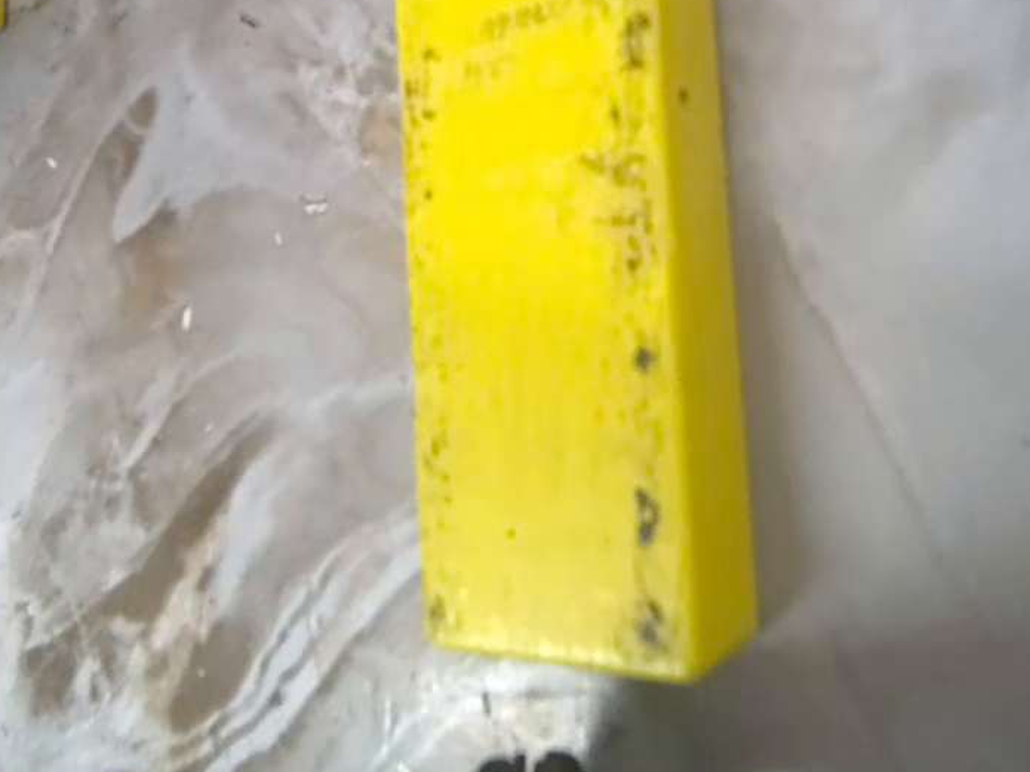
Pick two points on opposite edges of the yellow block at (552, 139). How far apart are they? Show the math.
Actual size ≈ 3.0 cm
Edges: (407, 150), (720, 127)
Apparent size = √((720 − 407)² + (150 − 127)²) = 314 px
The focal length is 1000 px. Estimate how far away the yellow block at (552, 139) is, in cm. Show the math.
Depth = focal length × actual size ÷ apparent size = 1000 × 3.0 ÷ 314 = 9.6 cm
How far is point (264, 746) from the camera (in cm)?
12.6
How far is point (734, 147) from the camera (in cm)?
9.5
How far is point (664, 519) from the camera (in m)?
0.081
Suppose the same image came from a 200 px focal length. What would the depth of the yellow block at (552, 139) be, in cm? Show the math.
Depth = focal length × actual size ÷ apparent size = 200 × 3.0 ÷ 314 = 1.9 cm
